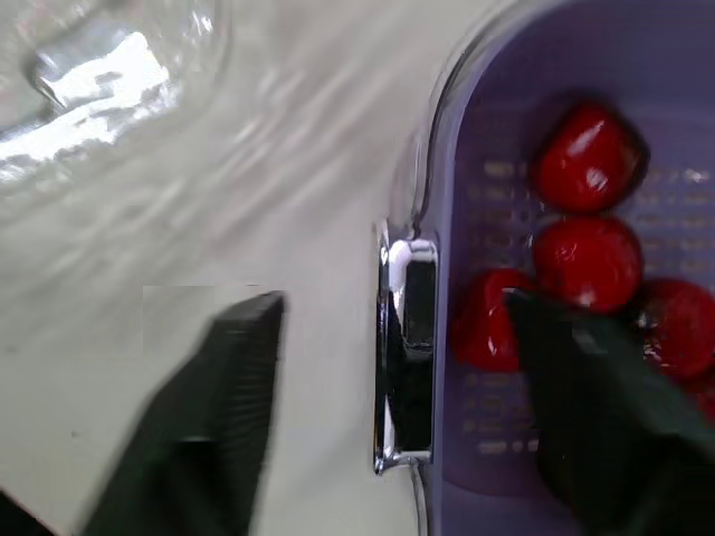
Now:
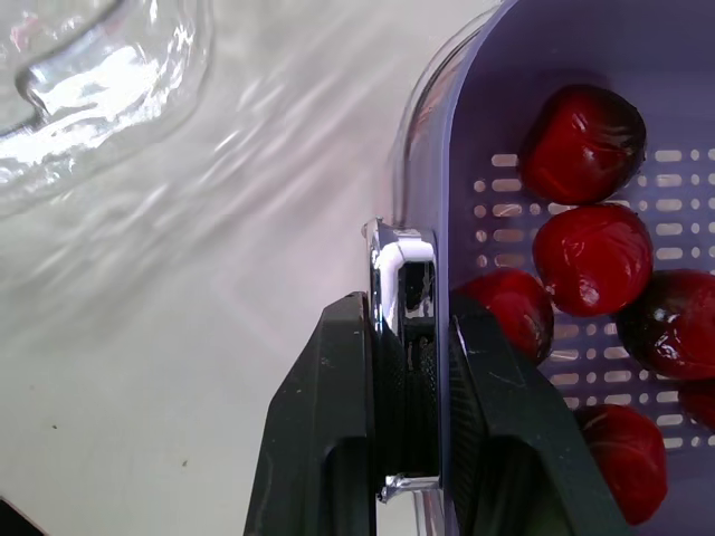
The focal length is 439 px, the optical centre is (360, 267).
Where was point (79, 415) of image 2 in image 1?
[97, 420]
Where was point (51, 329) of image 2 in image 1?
[67, 332]
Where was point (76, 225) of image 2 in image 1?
[90, 223]
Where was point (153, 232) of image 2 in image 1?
[170, 230]
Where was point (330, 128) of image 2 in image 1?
[352, 119]
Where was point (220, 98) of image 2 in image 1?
[238, 88]
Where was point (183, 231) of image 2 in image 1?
[202, 228]
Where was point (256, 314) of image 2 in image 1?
hidden
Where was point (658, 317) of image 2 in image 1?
moved
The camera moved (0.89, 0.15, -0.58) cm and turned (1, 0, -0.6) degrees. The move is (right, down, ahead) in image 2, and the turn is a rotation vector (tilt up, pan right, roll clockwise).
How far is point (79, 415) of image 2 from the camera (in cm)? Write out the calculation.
In image 1: (97, 420)
Lens distortion: small
With the camera's turn undone = (97, 420) rotated by (-1, 0, 0.6) degrees = (94, 426)
Parallax in x = 94 − 79 = 15 px
Pixels from centre = 94 − 360 = -266 px
Depth = (focal length × move right − pixels from centre × move ahead) ÷ parallax = (439 × 0.89 − (-266) × (-0.58)) ÷ 15 = (390.71 − 154.28) ÷ 15 = 236.43 ÷ 15 = 15.8 cm
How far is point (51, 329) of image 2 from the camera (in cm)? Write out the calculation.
In image 1: (67, 332)
Lens distortion: small
With the camera's turn undone = (67, 332) rotated by (-1, 0, 0.6) degrees = (66, 337)
Parallax in x = 66 − 51 = 15 px
Pixels from centre = 66 − 360 = -294 px
Depth = (focal length × move right − pixels from centre × move ahead) ÷ parallax = (439 × 0.89 − (-294) × (-0.58)) ÷ 15 = (390.71 − 170.52) ÷ 15 = 220.19 ÷ 15 = 14.7 cm
